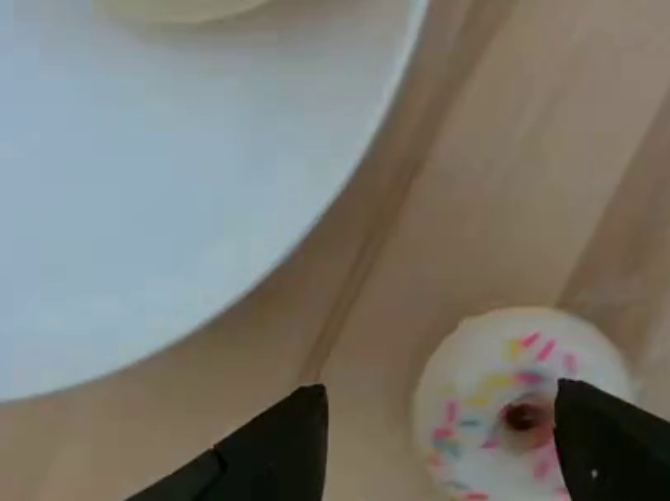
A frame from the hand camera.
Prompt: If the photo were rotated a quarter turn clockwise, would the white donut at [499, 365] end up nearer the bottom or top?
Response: Bottom

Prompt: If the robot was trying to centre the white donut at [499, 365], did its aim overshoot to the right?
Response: No

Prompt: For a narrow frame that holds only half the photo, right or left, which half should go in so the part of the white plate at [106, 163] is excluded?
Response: Right

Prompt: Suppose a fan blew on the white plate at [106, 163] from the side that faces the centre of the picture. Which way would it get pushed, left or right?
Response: Left

